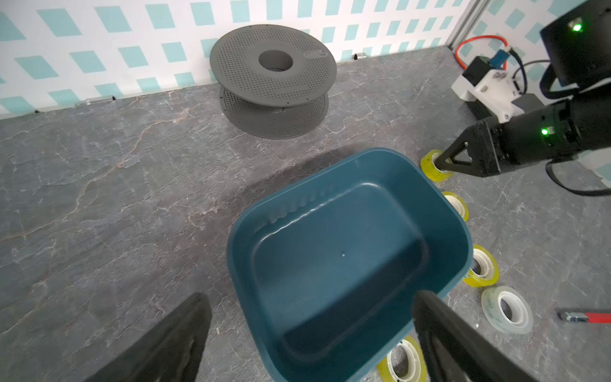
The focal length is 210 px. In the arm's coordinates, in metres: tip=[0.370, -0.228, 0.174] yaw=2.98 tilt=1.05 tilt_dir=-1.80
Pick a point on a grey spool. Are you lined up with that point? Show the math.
Grey spool: pixel (268, 122)
Spot straight below the gripper: (290, 321)
Error right in the image ≈ -0.048 m
Error up in the image ≈ 0.270 m
Image right, in the arm's axes = (cos(yaw), sin(yaw)) = (cos(2.98), sin(2.98)) = (-0.987, 0.161)
Image up, in the arm's axes = (-sin(yaw), cos(yaw)) = (-0.161, -0.987)
Move = error right × image right + error up × image up = -0.048 × (-0.987, 0.161) + 0.270 × (-0.161, -0.987) = (0.004, -0.274) m
New position = tip + move = (0.370, -0.228) + (0.004, -0.274) = (0.374, -0.502) m
Length of the move = √(0.004² + (-0.274)²) = 0.274 m
Lined up (within 0.02 m)? 0.274 ≥ 0.02, so no
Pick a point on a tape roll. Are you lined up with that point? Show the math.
Tape roll: pixel (510, 316)
Spot straight below the gripper: (290, 321)
Error right in the image ≈ 0.270 m
Error up in the image ≈ 0.004 m
Image right, in the arm's axes = (cos(yaw), sin(yaw)) = (cos(2.98), sin(2.98)) = (-0.987, 0.161)
Image up, in the arm's axes = (-sin(yaw), cos(yaw)) = (-0.161, -0.987)
Move = error right × image right + error up × image up = 0.270 × (-0.987, 0.161) + 0.004 × (-0.161, -0.987) = (-0.267, 0.040) m
New position = tip + move = (0.370, -0.228) + (-0.267, 0.040) = (0.103, -0.188) m
Length of the move = √((-0.267)² + 0.040²) = 0.270 m
Lined up (within 0.02 m)? 0.270 ≥ 0.02, so no
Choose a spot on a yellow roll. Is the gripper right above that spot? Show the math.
Yellow roll: pixel (487, 279)
Spot straight below the gripper: (290, 321)
Error right in the image ≈ 0.243 m
Error up in the image ≈ 0.042 m
Image right, in the arm's axes = (cos(yaw), sin(yaw)) = (cos(2.98), sin(2.98)) = (-0.987, 0.161)
Image up, in the arm's axes = (-sin(yaw), cos(yaw)) = (-0.161, -0.987)
Move = error right × image right + error up × image up = 0.243 × (-0.987, 0.161) + 0.042 × (-0.161, -0.987) = (-0.247, -0.002) m
New position = tip + move = (0.370, -0.228) + (-0.247, -0.002) = (0.123, -0.230) m
Length of the move = √((-0.247)² + (-0.002)²) = 0.247 m
Lined up (within 0.02 m)? 0.247 ≥ 0.02, so no
